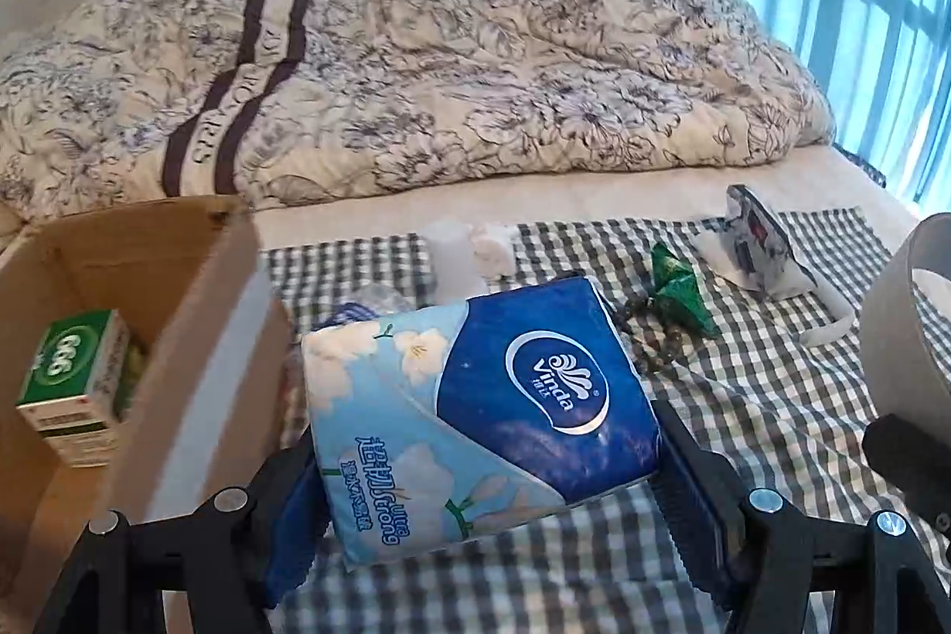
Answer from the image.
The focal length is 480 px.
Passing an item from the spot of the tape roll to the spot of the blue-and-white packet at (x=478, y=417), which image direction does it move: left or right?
left

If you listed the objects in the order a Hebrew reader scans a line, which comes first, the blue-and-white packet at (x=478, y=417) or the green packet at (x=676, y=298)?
the green packet

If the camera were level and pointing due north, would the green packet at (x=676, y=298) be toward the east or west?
east

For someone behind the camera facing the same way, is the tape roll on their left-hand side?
no

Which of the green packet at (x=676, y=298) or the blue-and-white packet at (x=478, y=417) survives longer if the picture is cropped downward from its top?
the blue-and-white packet

